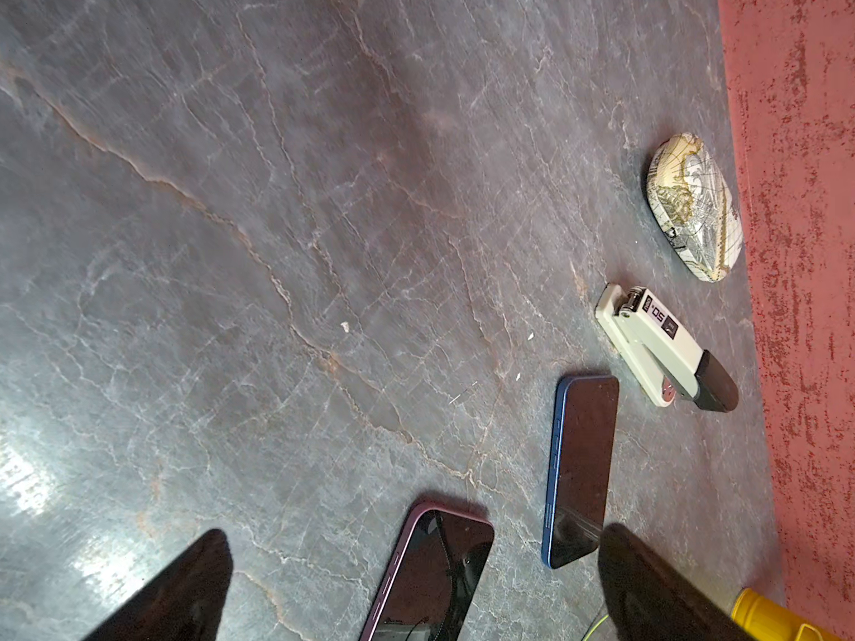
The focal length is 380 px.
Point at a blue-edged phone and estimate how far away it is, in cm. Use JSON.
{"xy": [588, 396], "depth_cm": 30.2}
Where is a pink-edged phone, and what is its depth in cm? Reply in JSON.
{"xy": [428, 587], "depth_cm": 23.3}
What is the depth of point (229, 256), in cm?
16.9
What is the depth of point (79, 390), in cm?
14.5
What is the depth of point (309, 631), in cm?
20.4
